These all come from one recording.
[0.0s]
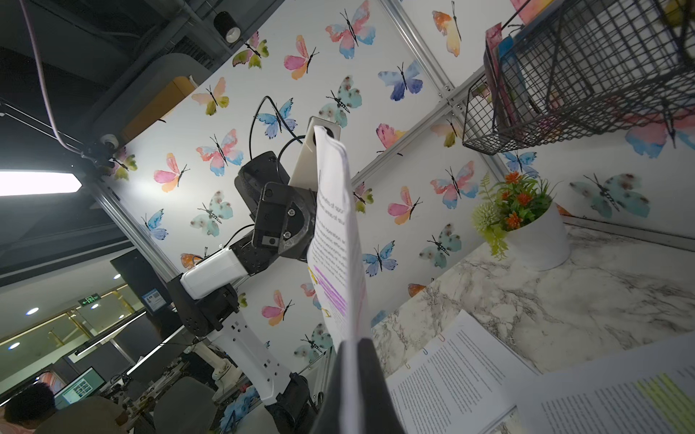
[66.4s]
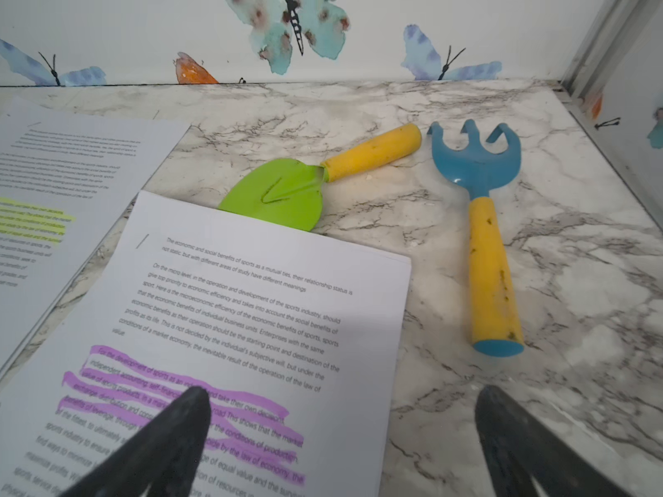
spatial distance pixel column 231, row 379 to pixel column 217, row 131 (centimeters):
24.4
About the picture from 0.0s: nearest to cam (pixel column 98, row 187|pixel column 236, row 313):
pixel column 236, row 313
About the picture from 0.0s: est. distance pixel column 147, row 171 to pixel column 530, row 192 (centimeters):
107.8
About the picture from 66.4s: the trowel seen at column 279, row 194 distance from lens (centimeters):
21.4
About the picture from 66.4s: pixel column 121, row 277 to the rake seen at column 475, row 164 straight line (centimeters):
28.2
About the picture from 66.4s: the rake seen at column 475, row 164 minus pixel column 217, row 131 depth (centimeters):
-7.7
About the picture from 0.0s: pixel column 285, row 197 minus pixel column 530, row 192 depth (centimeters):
-25.1
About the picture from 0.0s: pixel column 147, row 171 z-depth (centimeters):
79.9
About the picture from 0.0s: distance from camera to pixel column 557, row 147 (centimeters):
51.7
